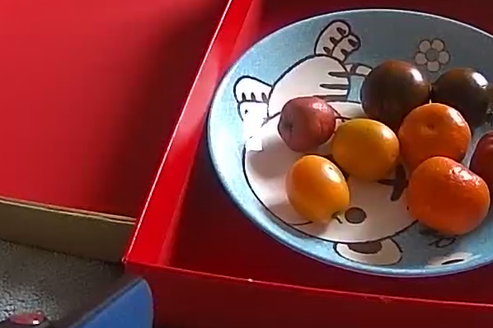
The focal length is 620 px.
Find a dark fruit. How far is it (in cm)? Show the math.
Position in the image: (460, 87)
Endpoints: (440, 76), (491, 110)
Size in pixels = √((491 - 440)² + (110 - 76)²) = 61 px
Real size ≈ 3.5 cm
Depth = focal length · real size / size in pixels = 620 · 3.5 / 61 = 35.6 cm
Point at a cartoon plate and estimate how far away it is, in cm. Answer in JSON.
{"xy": [322, 54], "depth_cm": 39.3}
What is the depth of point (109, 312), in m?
0.103
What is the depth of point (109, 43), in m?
0.417
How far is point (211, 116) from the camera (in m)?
0.325
